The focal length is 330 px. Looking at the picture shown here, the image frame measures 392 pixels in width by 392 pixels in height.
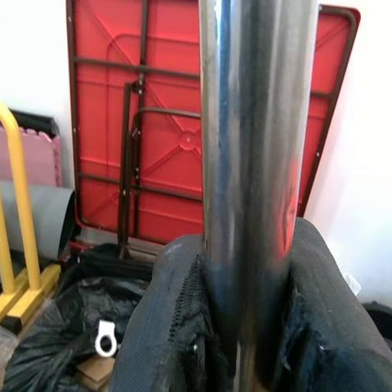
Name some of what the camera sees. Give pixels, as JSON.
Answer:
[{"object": "pole", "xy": [254, 147]}]

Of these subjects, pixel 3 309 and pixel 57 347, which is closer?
pixel 57 347

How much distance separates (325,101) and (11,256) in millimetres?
1235

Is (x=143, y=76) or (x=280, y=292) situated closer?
(x=280, y=292)

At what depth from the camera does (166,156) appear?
1.185 m

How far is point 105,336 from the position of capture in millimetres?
950

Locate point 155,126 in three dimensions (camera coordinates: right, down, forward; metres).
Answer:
(-0.139, -0.242, 1.152)

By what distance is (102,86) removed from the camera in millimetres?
1146

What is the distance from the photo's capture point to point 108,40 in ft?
3.537

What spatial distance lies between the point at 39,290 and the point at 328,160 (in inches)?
45.26

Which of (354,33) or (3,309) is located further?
(3,309)

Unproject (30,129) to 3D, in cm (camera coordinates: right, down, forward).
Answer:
(-64.6, -26.1, 129.8)

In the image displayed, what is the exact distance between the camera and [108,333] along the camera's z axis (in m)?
0.955

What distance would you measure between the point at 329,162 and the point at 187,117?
19.96 inches

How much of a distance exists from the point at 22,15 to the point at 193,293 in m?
1.447

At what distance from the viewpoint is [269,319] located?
0.228 ft

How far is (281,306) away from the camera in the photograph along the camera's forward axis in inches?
2.75

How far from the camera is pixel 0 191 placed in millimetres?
1157
